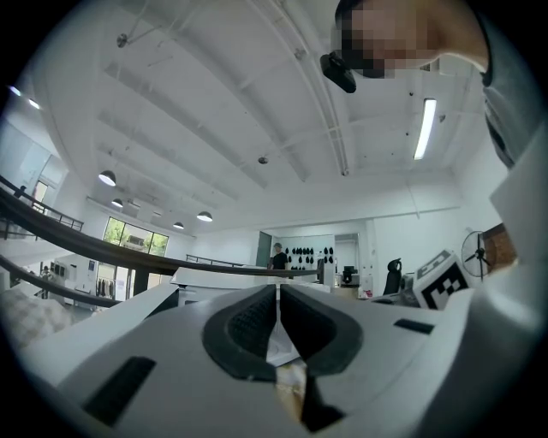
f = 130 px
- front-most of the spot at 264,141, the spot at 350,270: spot at 264,141
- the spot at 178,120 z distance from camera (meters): 1.98
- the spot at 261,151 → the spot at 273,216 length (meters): 1.98
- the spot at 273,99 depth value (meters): 1.80
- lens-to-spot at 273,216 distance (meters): 4.11
